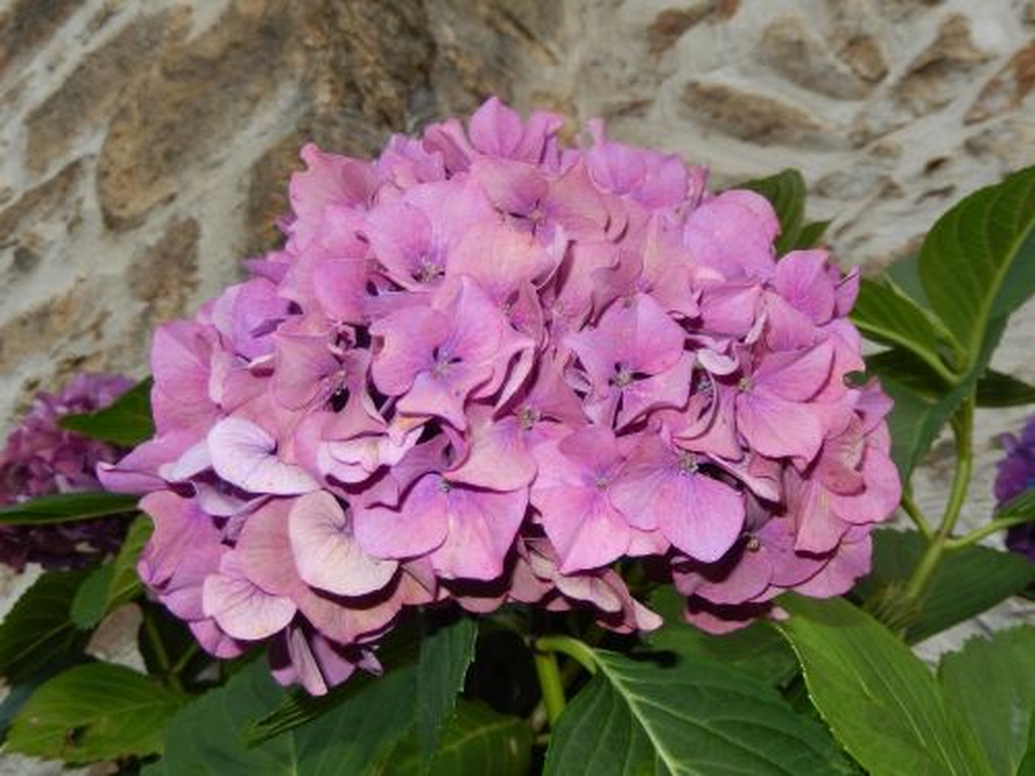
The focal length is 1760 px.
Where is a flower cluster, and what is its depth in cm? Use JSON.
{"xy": [508, 404], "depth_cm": 35.9}
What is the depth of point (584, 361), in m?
0.360
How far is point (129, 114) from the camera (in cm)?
75.7
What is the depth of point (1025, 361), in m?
0.704
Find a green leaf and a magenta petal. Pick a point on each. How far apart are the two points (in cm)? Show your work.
Green leaf: pixel (94, 717), depth ~ 52.7 cm
Magenta petal: pixel (253, 460), depth ~ 36.0 cm
Difference across the image ~ 11.1 cm
Depth difference = 52.7 - 36.0 = 16.7 cm
Straight-line distance = sqrt(difference across the image**2 + depth difference**2) = sqrt(11.1**2 + 16.7**2) = 20.1 cm
